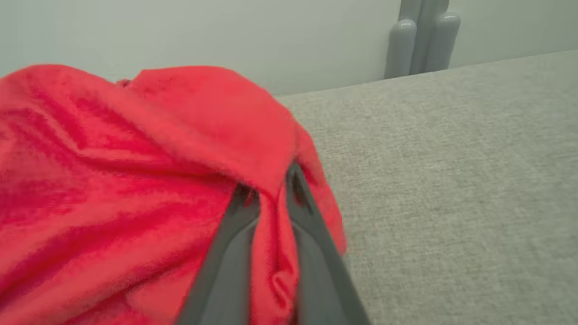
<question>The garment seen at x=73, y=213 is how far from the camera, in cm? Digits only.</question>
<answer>13.0</answer>
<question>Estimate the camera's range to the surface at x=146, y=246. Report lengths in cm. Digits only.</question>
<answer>12.7</answer>
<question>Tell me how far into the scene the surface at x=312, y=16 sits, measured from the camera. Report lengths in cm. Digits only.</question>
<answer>44.0</answer>
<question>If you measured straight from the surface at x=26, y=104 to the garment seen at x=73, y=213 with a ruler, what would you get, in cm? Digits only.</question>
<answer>6.2</answer>
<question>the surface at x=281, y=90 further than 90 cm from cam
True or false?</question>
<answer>False.</answer>
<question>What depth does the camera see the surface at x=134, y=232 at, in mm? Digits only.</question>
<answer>132</answer>
